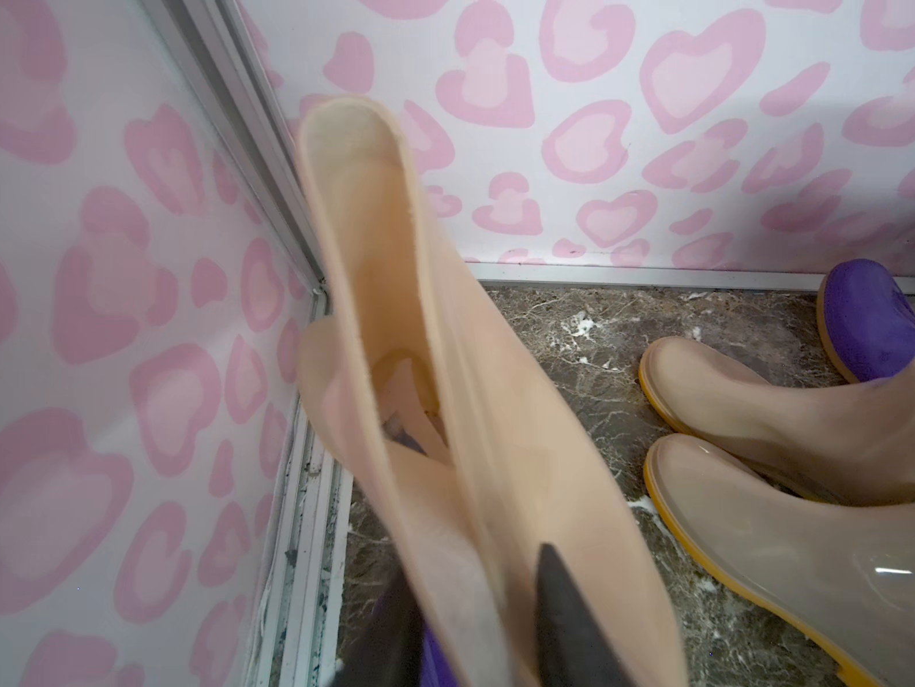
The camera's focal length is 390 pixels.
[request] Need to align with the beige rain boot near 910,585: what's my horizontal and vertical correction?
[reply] Right 24.9 cm and down 12.9 cm
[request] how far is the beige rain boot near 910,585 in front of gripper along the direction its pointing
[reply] 7.8 cm
